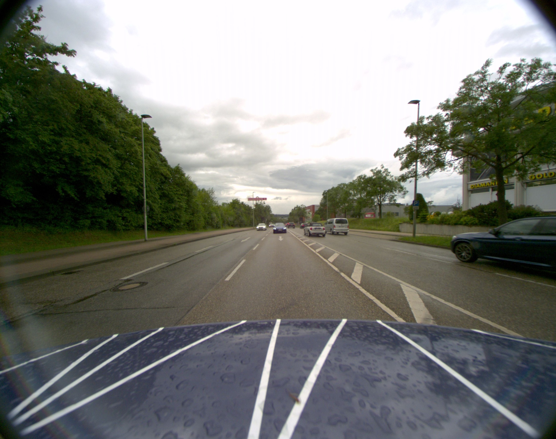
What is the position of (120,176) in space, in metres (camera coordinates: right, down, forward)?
(-13.74, -3.89, 16.92)

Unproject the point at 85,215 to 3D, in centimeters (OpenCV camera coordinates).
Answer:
(-1654, -56, 1670)

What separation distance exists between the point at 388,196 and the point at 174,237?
36.6m

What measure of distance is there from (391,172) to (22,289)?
42672 mm

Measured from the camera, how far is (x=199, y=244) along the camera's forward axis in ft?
52.2

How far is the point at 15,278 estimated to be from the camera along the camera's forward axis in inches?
249

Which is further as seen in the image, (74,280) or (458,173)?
(458,173)

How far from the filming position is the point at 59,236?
14144 millimetres

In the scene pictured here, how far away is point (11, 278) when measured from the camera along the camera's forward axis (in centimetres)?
625

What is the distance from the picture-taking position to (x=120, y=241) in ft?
53.5

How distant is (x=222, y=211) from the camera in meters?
51.3

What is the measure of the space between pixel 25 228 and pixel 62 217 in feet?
7.34

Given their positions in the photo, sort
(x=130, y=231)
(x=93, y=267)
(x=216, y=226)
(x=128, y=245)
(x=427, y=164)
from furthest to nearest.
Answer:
(x=216, y=226)
(x=130, y=231)
(x=128, y=245)
(x=427, y=164)
(x=93, y=267)

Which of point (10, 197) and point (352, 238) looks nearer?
point (10, 197)

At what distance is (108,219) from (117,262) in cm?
1162

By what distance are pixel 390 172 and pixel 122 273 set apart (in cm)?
4033

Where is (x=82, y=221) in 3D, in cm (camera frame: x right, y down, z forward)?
(-1586, -5, 1577)

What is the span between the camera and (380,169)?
36.8 m

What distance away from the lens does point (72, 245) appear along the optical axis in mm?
12575

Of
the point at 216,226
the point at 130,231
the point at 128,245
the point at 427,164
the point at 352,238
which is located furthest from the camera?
the point at 216,226

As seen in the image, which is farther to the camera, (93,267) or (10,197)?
(10,197)

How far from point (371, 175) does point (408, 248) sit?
27975mm

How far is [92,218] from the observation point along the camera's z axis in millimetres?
17033
